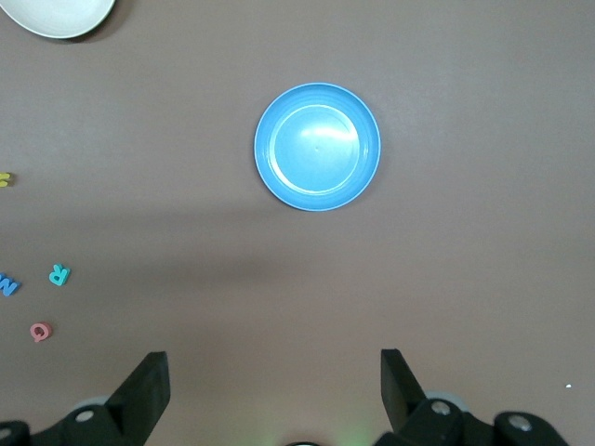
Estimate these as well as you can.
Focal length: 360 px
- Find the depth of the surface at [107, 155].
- around 23 inches
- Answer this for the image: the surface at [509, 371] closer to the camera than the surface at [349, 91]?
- no
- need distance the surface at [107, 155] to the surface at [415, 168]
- around 20 inches
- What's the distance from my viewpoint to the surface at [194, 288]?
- around 25 inches
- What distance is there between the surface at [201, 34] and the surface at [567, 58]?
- around 22 inches
